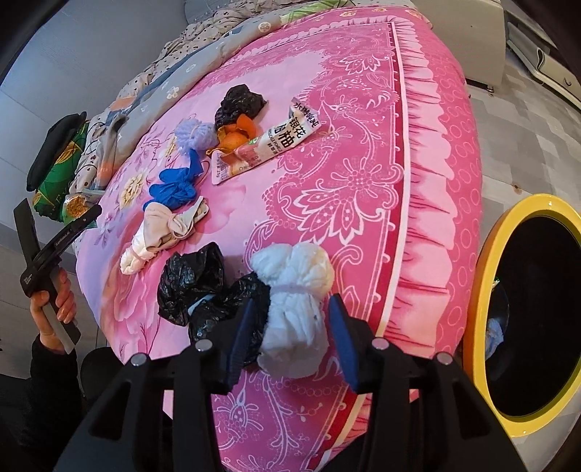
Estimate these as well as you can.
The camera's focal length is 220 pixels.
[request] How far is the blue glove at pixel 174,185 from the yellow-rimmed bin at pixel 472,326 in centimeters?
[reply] 36.4 centimeters
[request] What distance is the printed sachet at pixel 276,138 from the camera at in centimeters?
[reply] 19.7 centimeters
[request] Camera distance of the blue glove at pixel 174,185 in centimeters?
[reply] 26.0 centimeters
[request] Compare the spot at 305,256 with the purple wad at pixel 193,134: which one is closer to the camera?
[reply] the spot at 305,256
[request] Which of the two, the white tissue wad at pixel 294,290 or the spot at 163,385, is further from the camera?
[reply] the white tissue wad at pixel 294,290
